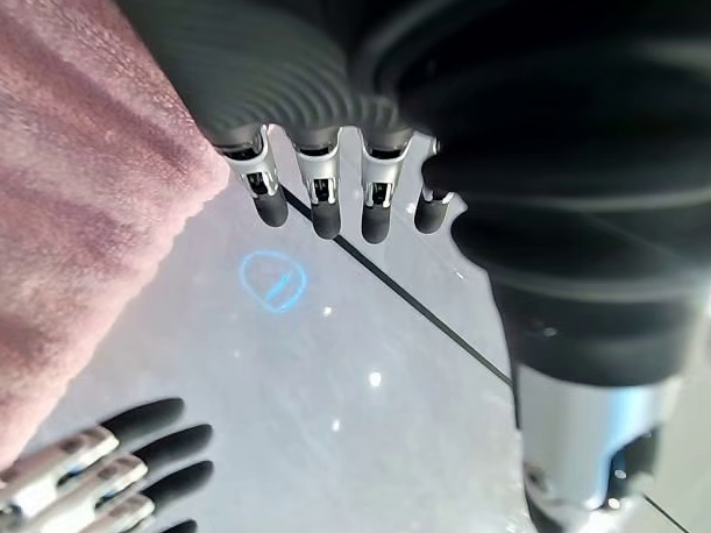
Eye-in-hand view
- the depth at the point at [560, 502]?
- The depth is 7.1 cm.
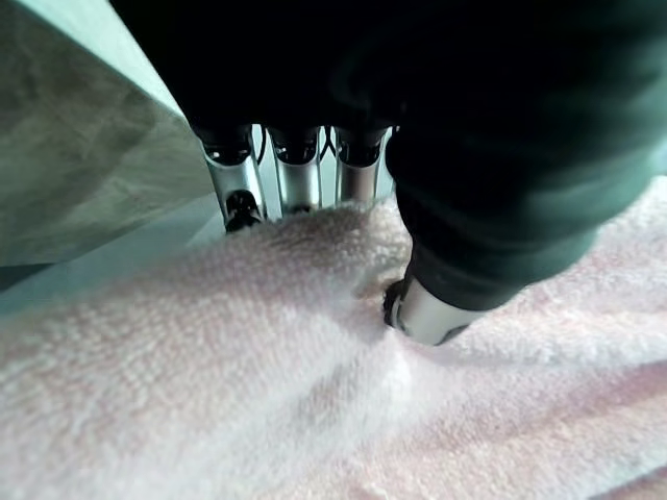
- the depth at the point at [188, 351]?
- The depth is 10.6 cm.
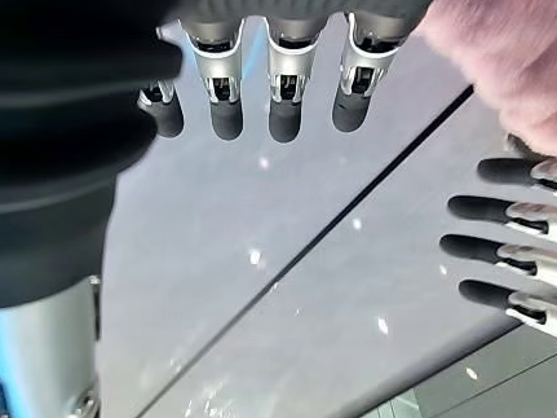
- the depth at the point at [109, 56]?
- The depth is 5.9 cm.
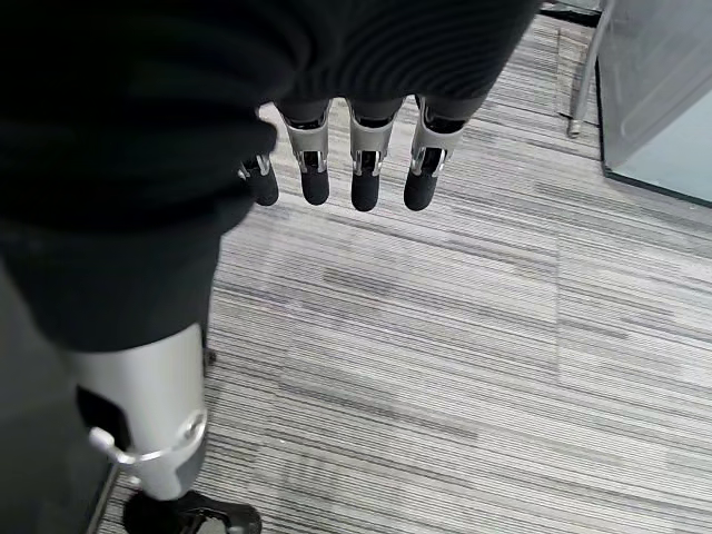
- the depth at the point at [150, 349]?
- The depth is 5.9 cm.
